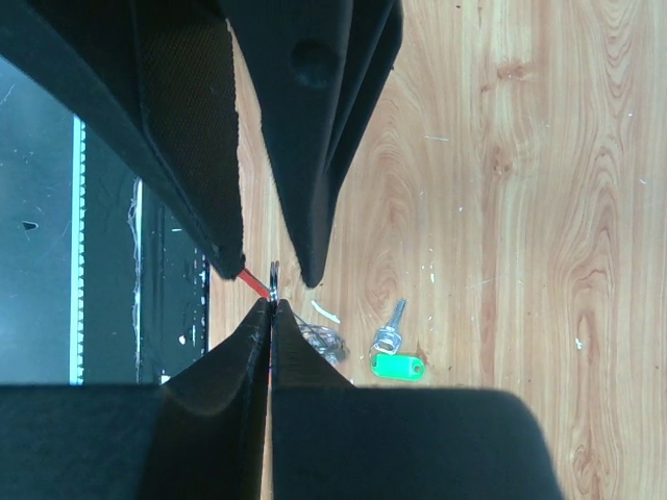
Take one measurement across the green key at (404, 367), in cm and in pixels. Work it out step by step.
Actual span ~ 5.1 cm
Edges: (371, 364), (424, 369)
Apparent span = sqrt((424 - 371)**2 + (369 - 364)**2) = 53 px
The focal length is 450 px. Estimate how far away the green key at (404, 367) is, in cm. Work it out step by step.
Distance from the camera = focal length * actual span / apparent span = 450 * 5.1 / 53 = 43.3 cm
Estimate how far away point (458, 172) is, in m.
0.424
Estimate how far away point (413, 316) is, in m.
0.426
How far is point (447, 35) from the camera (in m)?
0.423
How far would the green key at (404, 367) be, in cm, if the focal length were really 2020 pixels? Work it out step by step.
Distance from the camera = focal length * actual span / apparent span = 2020 * 5.1 / 53 = 194.4 cm
